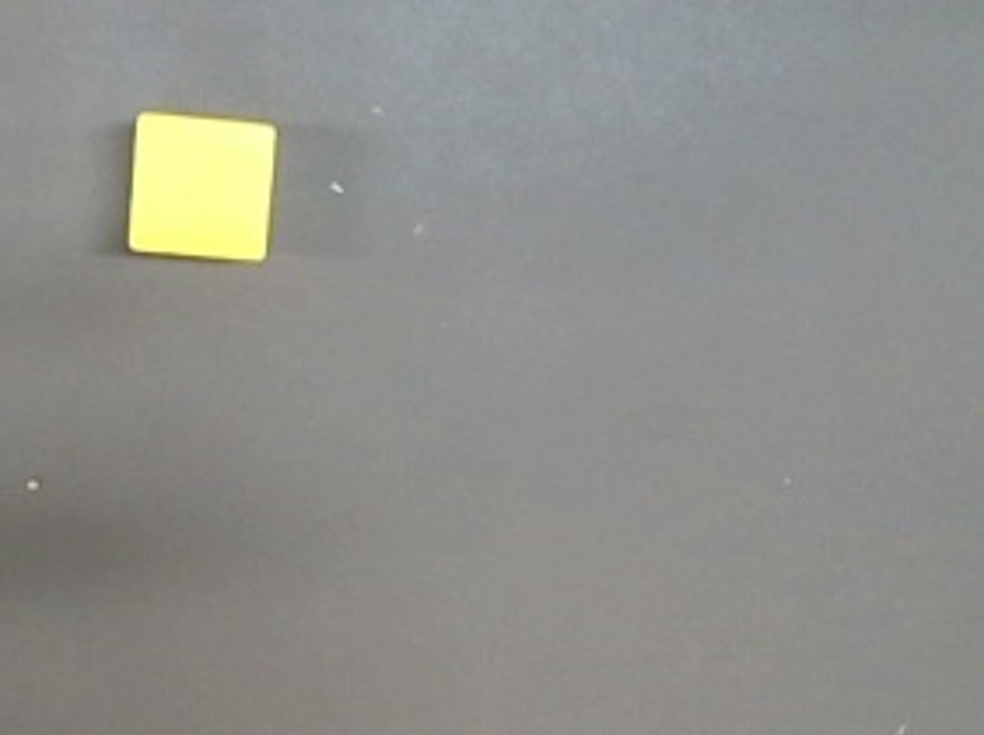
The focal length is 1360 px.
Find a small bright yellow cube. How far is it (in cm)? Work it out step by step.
Pixel: (204, 169)
Edge pixels: (196, 257), (207, 121)
Size in the image = sqrt((207 - 196)**2 + (257 - 121)**2) = 136 px
Physical size ~ 4.8 cm
Distance = focal length * physical size / size in the image = 1360 * 4.8 / 136 = 48.0 cm
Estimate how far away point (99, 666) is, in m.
0.576
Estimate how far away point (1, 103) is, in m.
0.520
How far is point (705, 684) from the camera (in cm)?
58.4
